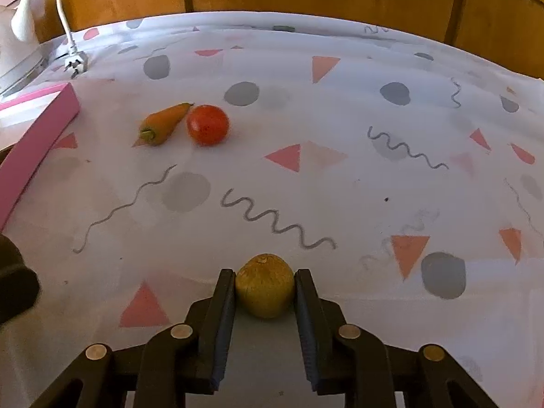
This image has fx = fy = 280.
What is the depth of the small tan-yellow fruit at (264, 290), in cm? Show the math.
Real size ≈ 2.8 cm
Edges: (264, 253), (264, 319)
Size in pixels = 319 − 253 = 66 px
Depth = focal length × real size ÷ size in pixels = 280 × 2.8 ÷ 66 = 11.9 cm
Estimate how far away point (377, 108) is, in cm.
21.7
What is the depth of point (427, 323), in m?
0.11
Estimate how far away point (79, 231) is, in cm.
14.3
